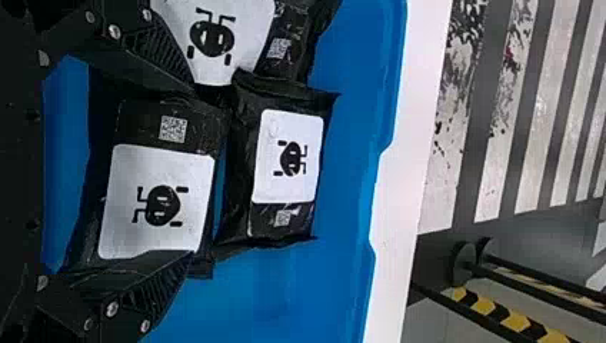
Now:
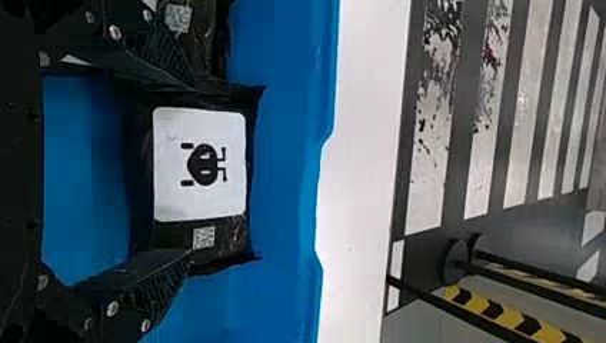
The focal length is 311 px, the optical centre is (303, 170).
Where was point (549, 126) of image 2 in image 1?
[566, 133]
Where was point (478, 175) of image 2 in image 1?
[491, 179]
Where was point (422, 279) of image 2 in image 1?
[431, 279]
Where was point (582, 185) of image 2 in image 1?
[596, 194]
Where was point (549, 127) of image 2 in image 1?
[566, 134]
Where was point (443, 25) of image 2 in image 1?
[465, 28]
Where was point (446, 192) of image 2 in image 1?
[458, 194]
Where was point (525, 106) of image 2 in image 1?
[542, 112]
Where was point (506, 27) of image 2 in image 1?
[528, 32]
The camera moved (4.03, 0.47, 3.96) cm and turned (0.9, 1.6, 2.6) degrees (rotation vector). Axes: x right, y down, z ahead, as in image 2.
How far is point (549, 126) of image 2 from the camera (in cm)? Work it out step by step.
Same point in image 1: (566, 133)
Lens distortion: small
With the camera's turn undone = (566, 133) rotated by (-0.9, -1.6, -2.6) degrees = (549, 127)
Shift in y = 127 - 126 = 1 px, too small to triangulate
Depth by eye ~ 318.9 cm
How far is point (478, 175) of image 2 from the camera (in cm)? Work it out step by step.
Same point in image 1: (491, 179)
Lens distortion: small
With the camera's turn undone = (491, 179) rotated by (-0.9, -1.6, -2.6) degrees = (480, 175)
Shift in x = 480 - 478 = 2 px, too small to triangulate
Depth by eye ~ 226.0 cm
